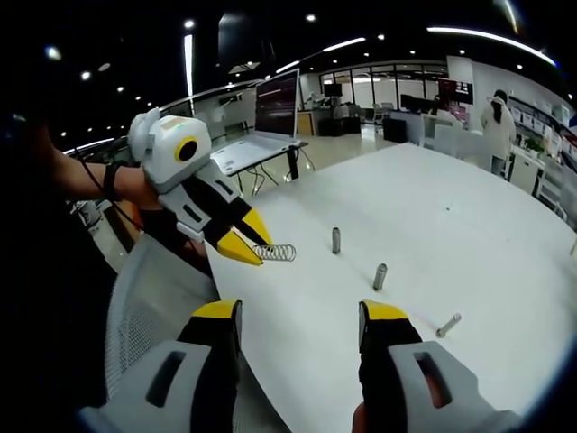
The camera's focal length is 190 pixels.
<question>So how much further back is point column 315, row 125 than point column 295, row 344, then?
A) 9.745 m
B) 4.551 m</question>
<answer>B) 4.551 m</answer>
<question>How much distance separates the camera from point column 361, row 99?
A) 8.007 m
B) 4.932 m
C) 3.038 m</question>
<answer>B) 4.932 m</answer>
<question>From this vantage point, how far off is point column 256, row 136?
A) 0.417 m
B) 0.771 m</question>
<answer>B) 0.771 m</answer>
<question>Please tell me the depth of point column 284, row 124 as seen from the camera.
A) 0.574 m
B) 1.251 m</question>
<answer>A) 0.574 m</answer>
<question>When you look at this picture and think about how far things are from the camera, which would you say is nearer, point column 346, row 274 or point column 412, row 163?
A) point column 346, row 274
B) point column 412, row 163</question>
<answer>A) point column 346, row 274</answer>
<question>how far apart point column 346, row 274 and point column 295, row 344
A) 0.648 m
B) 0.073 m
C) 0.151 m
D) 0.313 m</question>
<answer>C) 0.151 m</answer>
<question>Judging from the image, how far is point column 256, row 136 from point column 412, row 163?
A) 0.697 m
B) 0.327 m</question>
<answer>A) 0.697 m</answer>
